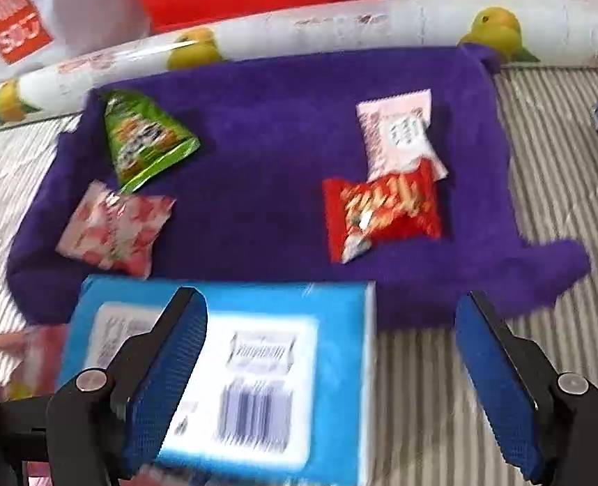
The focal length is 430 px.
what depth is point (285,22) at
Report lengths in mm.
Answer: About 304 mm
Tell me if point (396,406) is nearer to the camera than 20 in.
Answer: Yes
